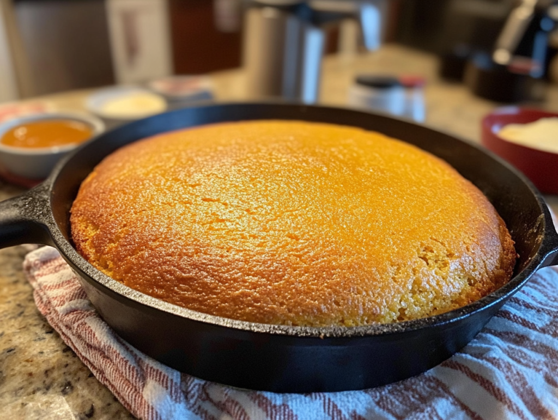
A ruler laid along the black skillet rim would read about 251 mm.
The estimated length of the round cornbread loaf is 262 mm.
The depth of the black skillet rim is 328 mm.
